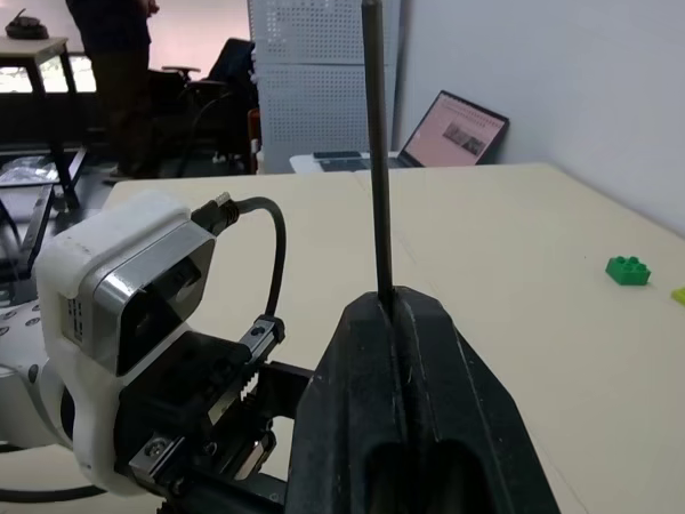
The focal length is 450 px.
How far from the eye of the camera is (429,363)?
0.068 metres

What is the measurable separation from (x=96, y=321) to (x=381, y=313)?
0.089 meters

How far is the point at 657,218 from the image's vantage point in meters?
0.640

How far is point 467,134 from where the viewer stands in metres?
1.055

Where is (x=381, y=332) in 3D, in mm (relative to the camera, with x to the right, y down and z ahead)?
(7, 13, 76)

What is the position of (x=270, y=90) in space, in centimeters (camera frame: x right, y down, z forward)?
(-22.2, -51.0, 139.3)

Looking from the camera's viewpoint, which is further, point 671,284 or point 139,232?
point 671,284

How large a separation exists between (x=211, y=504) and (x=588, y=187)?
77.2 centimetres

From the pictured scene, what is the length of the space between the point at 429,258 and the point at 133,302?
0.426m

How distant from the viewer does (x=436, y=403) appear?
2.45 inches

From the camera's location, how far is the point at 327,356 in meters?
0.076

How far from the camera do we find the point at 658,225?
624 millimetres

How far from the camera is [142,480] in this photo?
135 mm

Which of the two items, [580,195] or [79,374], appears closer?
[79,374]

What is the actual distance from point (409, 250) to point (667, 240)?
347 millimetres

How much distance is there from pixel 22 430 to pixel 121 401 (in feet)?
0.279

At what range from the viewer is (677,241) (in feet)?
1.896

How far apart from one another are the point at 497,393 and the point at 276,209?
0.173 metres

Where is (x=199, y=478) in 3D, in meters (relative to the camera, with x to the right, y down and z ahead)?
(-0.044, 0.068, 0.136)

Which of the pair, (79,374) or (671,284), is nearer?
(79,374)

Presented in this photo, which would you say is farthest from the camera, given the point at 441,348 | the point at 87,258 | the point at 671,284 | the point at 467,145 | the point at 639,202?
the point at 467,145

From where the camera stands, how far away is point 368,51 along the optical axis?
0.078 meters

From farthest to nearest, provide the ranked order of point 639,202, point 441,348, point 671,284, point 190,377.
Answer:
point 639,202
point 671,284
point 190,377
point 441,348
